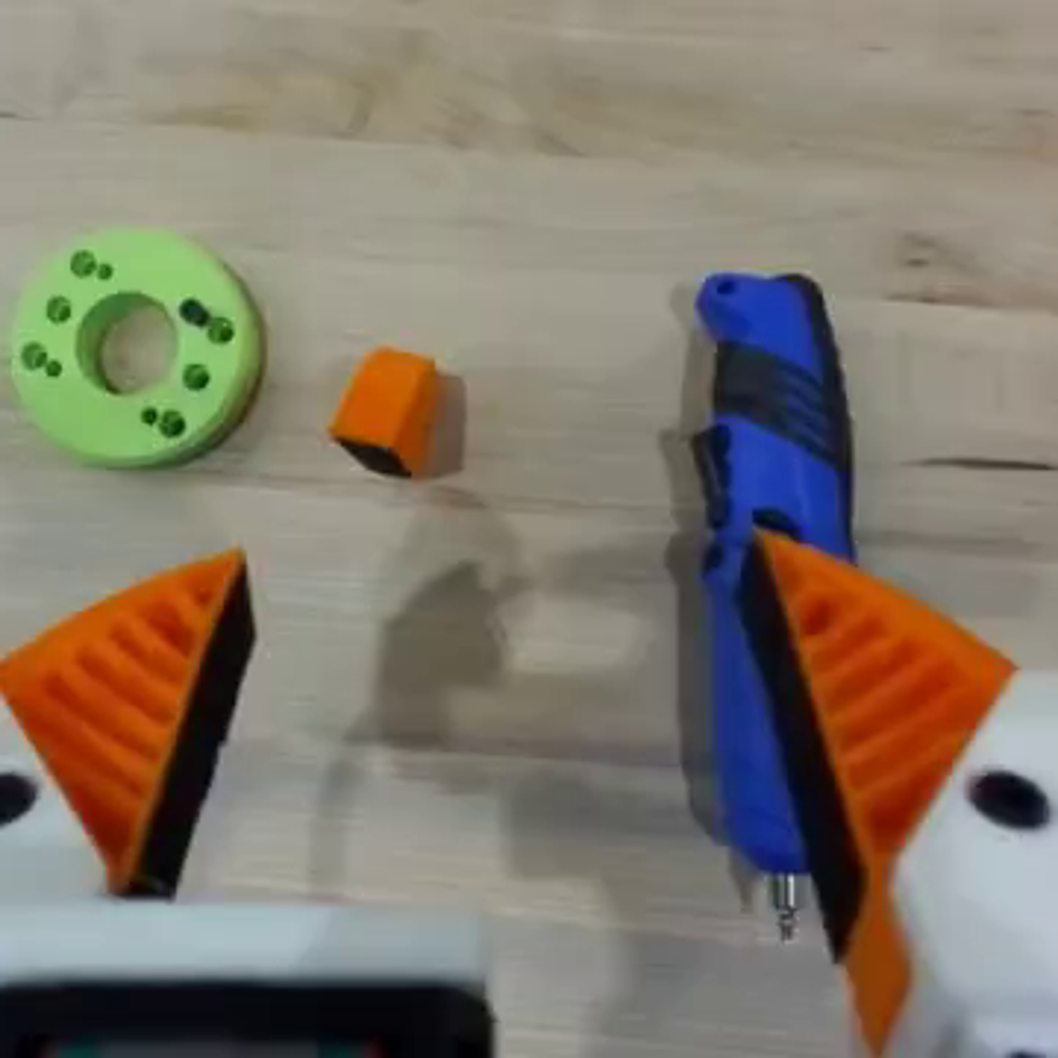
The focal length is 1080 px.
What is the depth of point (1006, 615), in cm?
39.2
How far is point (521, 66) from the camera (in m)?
0.415
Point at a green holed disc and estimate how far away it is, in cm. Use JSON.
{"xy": [121, 268], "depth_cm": 39.4}
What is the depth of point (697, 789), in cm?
39.0
